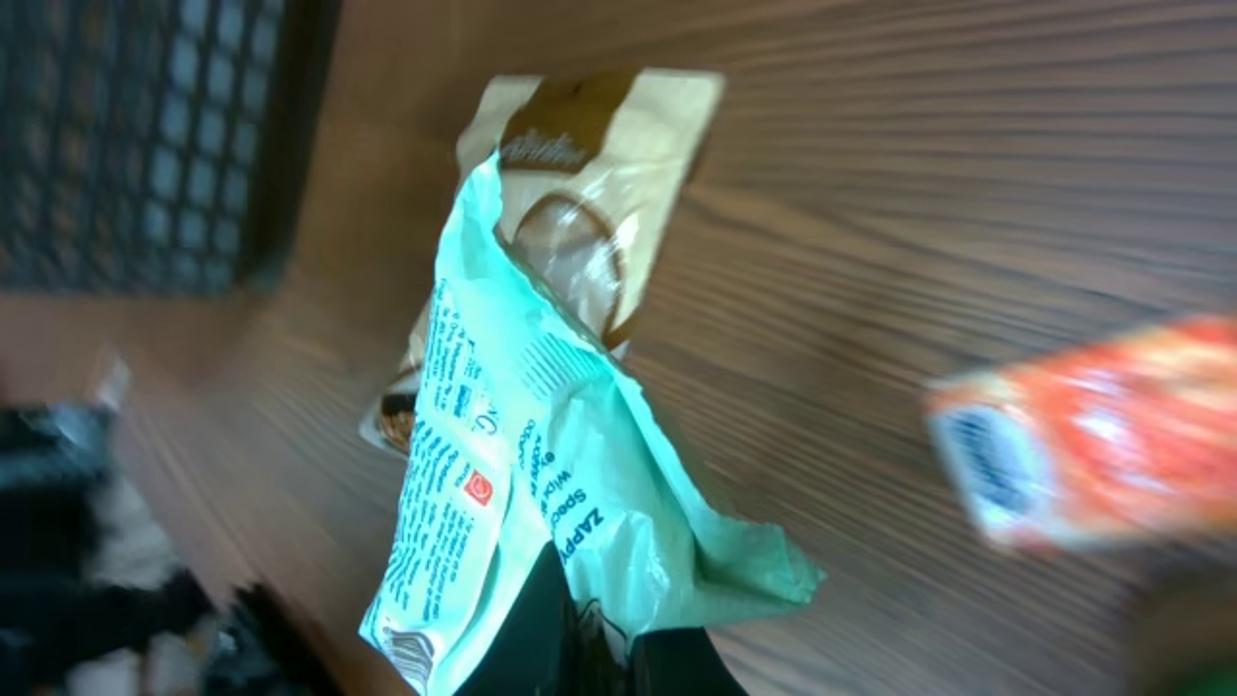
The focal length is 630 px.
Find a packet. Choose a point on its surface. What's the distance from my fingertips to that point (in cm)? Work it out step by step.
Where the fingertips would meet: at (611, 576), depth ≈ 9.5 cm
Packet: at (1085, 434), depth ≈ 16.9 cm
Forward = object depth - fingertip depth = 16.9 - 9.5 = 7.4 cm
Right of the fingertips ≈ 12.9 cm
Down from the fingertips ≈ -1.1 cm
Total distance = sqrt(forward^2 + right^2 + down^2) = sqrt(7.4^2 + 12.9^2 + (-1.1)^2) = 14.9 cm
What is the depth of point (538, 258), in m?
0.310
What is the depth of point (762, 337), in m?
0.256
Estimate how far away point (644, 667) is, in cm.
5.9
